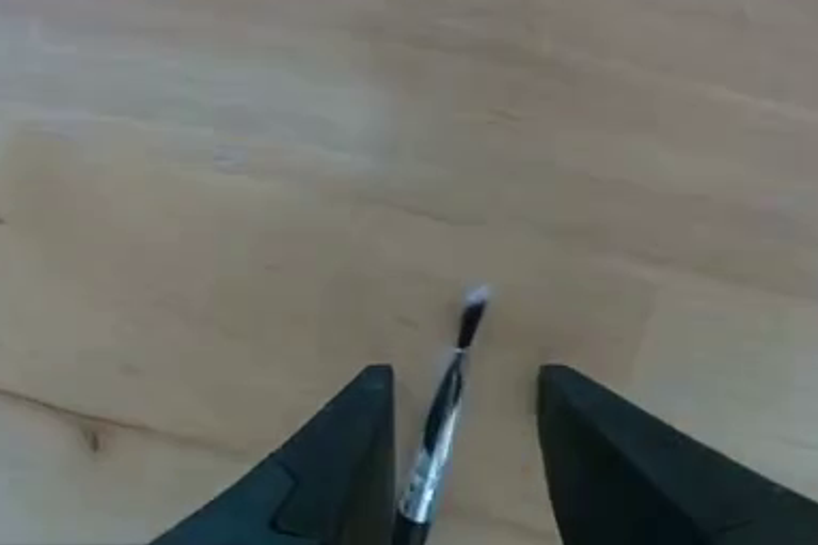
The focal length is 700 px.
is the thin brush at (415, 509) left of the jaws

Yes

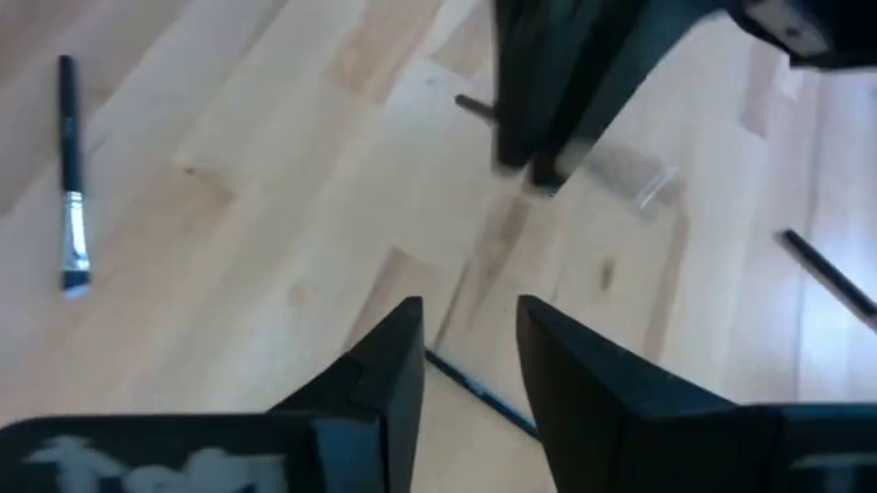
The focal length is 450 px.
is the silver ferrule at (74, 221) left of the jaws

Yes

